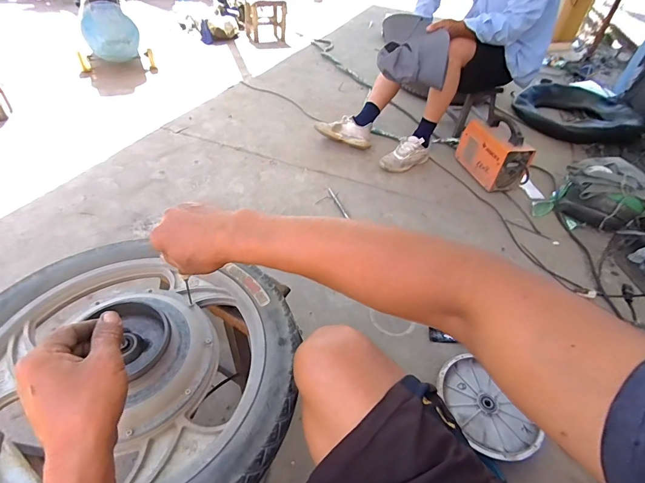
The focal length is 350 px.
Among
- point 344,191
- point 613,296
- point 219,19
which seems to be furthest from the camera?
point 219,19

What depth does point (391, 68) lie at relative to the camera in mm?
1156

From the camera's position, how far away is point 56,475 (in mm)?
246

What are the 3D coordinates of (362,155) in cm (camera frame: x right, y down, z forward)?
(16.7, -36.1, 148.4)

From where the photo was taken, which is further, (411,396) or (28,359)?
(411,396)

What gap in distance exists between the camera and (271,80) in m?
1.885

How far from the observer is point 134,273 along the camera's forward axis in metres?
0.590

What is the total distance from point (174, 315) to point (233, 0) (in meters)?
2.500

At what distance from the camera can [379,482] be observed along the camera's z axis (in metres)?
0.362

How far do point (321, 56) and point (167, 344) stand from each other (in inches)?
83.16

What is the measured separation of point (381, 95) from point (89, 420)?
1497mm

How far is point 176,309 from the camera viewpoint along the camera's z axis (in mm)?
507

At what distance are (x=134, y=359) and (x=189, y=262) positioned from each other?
0.167 metres

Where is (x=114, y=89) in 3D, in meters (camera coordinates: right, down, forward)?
(-0.999, -0.728, 1.691)

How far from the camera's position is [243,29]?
7.575 ft

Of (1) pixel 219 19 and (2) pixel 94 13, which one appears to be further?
(1) pixel 219 19

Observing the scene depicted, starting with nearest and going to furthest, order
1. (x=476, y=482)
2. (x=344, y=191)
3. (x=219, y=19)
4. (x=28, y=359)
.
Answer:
(x=28, y=359), (x=476, y=482), (x=344, y=191), (x=219, y=19)

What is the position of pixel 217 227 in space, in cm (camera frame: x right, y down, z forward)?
(-11.1, -1.5, 37.4)

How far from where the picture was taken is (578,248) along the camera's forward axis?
112.1cm

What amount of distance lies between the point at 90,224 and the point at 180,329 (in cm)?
77.1

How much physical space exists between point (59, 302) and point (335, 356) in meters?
0.423

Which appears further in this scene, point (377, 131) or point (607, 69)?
point (607, 69)

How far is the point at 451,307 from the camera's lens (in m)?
0.286
